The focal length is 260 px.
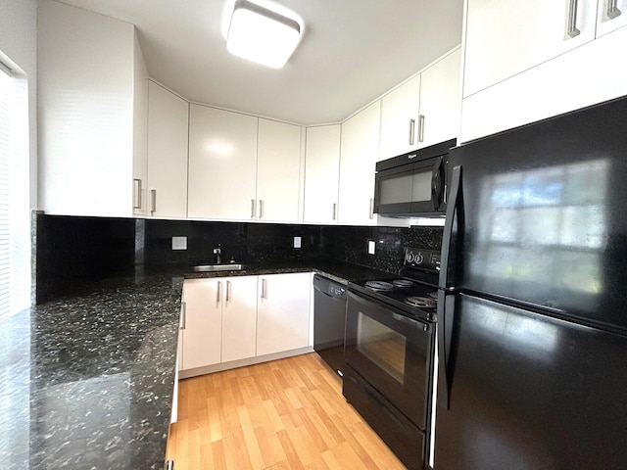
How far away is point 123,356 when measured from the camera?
79 cm

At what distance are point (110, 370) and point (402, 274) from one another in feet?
6.13

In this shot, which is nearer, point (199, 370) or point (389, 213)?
point (389, 213)

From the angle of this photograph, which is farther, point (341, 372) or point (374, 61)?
point (341, 372)

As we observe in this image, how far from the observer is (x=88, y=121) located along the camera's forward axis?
4.16 feet

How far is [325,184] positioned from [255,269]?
1.06 metres

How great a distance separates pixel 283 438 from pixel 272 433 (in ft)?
0.25

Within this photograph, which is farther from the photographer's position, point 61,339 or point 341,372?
point 341,372

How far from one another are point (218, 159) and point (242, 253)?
98 cm

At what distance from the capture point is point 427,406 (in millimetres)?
1246

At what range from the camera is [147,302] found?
132 cm

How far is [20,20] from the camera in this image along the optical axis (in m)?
1.08

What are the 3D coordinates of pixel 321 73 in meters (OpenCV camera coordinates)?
(0.06, -1.07, 1.72)

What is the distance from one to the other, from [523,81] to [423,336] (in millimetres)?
1110

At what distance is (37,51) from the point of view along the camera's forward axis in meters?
1.19

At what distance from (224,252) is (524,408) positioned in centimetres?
246

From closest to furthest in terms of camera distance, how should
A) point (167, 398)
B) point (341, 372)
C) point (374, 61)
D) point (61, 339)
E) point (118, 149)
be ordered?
point (167, 398)
point (61, 339)
point (118, 149)
point (374, 61)
point (341, 372)

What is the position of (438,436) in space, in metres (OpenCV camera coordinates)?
(0.54, 0.87, 1.12)

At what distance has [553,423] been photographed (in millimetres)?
749

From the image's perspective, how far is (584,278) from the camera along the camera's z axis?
0.69m

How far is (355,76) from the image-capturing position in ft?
5.75

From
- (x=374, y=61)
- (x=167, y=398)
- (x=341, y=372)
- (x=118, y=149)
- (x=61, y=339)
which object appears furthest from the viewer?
(x=341, y=372)

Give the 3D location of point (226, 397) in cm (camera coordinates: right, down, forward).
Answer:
(-64, 120, 192)
